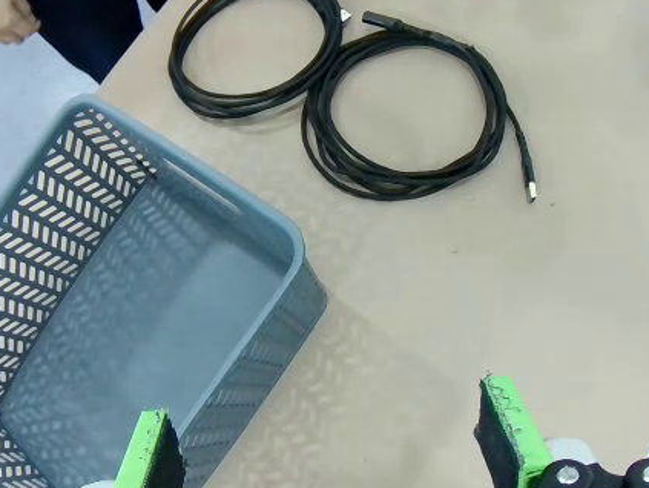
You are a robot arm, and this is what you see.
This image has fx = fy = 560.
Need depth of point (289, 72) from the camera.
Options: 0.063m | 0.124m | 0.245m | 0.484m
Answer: 0.484m
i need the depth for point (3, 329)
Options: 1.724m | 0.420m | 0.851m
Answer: 0.420m
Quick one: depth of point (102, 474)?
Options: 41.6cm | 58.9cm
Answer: 41.6cm
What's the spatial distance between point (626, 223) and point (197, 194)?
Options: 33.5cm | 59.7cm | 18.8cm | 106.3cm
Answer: 33.5cm
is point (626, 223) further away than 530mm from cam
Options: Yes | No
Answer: No
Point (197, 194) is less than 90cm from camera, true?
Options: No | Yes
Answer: Yes
